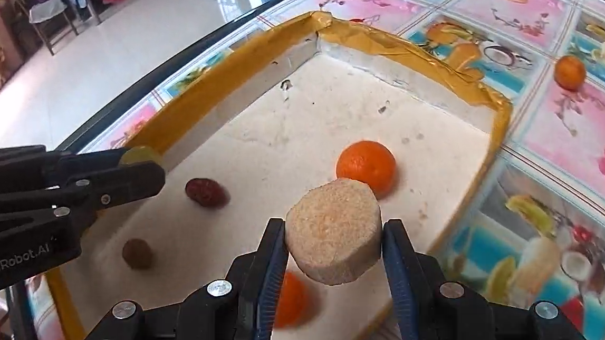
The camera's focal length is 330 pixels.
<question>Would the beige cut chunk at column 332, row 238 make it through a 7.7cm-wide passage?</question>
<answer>yes</answer>
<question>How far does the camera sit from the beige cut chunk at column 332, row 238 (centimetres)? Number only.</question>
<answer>10.6</answer>
